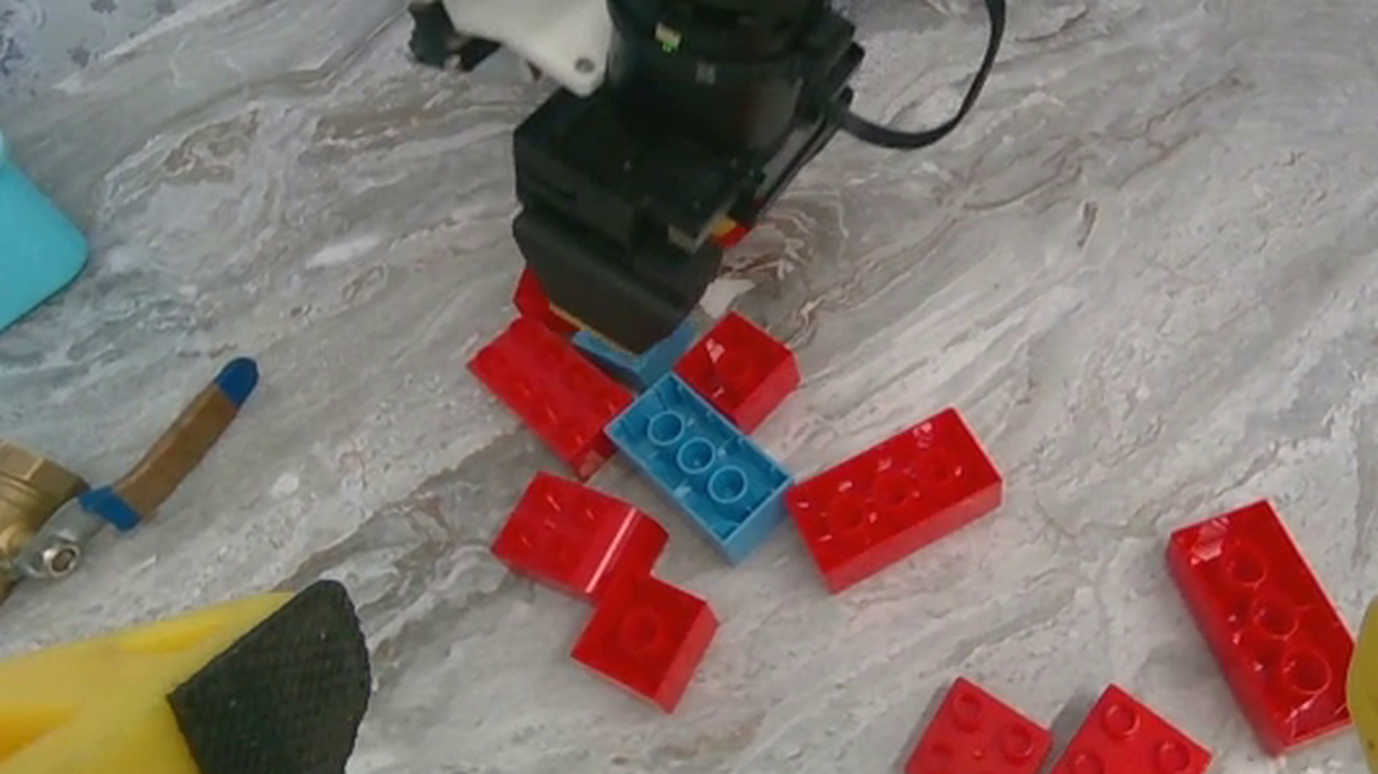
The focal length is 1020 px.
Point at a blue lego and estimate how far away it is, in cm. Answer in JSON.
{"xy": [723, 482], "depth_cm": 33.9}
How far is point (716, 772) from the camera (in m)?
0.301
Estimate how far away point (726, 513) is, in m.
0.334
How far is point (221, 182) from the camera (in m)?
0.490
